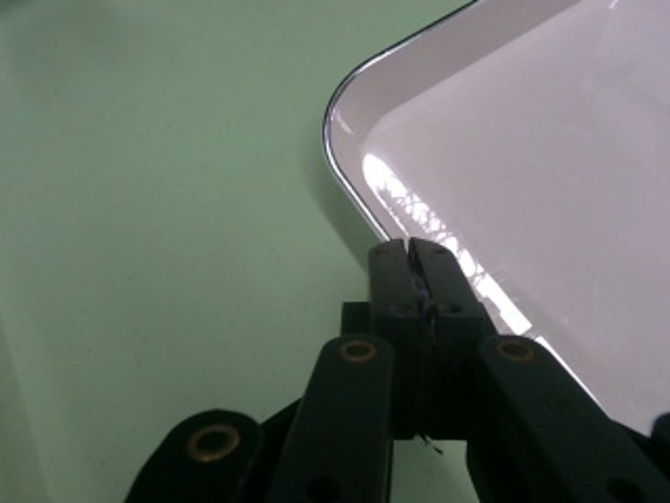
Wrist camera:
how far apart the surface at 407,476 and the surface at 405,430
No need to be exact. 0.04 m
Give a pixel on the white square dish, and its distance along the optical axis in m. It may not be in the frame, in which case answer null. 604,179, 0.13 m
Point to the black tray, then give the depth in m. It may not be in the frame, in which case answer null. null
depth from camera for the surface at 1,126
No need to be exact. 0.18 m
